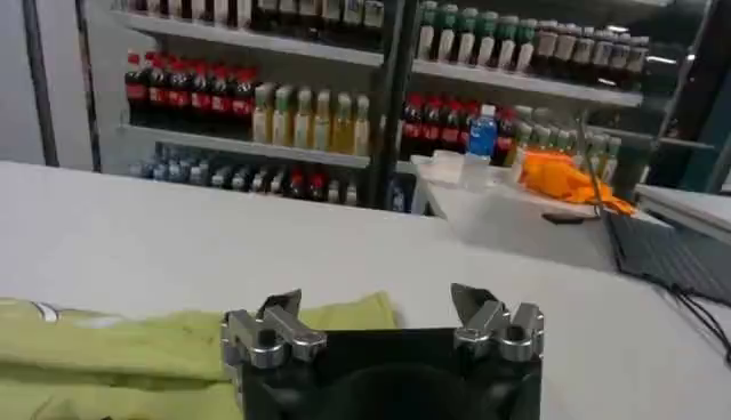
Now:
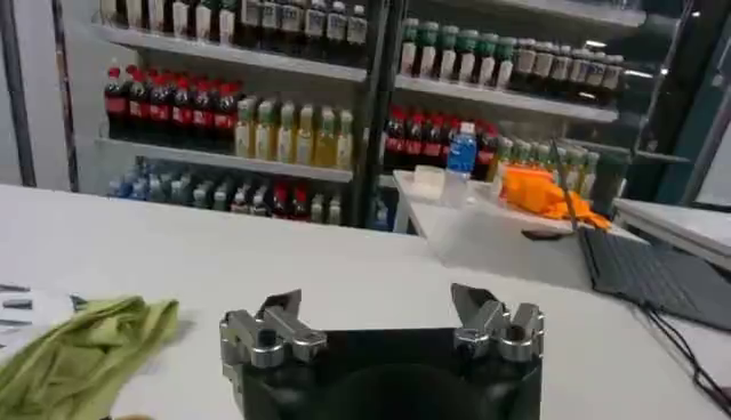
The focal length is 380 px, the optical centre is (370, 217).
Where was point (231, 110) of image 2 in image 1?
[248, 96]
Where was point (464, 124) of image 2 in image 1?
[484, 107]
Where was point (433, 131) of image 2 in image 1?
[450, 117]
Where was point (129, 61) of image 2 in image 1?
[148, 47]
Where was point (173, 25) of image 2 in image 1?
[191, 10]
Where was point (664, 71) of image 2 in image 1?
[693, 52]
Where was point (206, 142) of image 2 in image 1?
[224, 128]
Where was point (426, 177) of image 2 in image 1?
[444, 162]
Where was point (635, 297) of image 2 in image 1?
[662, 279]
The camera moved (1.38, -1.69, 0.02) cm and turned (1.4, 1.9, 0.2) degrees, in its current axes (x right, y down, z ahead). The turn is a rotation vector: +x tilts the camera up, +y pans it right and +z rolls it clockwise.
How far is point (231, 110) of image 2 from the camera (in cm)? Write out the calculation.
In image 1: (248, 96)
Lens distortion: small
Corrected for the turn = (248, 96) rotated by (-1.4, -1.9, -0.2) degrees = (235, 105)
Parallax in y = 105 - 110 = -5 px, too small to triangulate
Estimated depth ~ 132.7 cm
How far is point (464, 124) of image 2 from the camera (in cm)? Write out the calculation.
In image 1: (484, 107)
Lens distortion: small
Corrected for the turn = (484, 107) rotated by (-1.4, -1.9, -0.2) degrees = (469, 118)
Parallax in y = 118 - 124 = -6 px, too small to triangulate
Estimated depth ~ 90.8 cm
